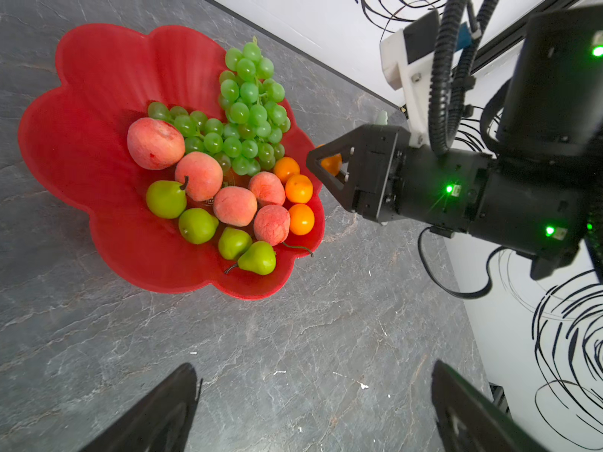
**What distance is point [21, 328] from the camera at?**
That's 0.172 m.

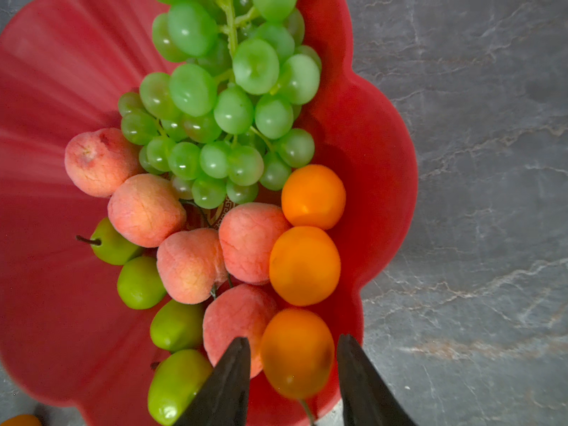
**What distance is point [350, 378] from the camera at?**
That's 0.076 m.

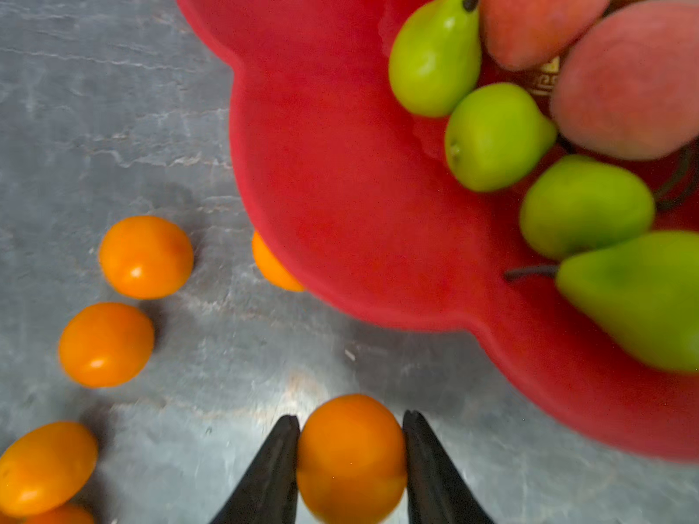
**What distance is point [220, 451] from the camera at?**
That's 0.136 m.

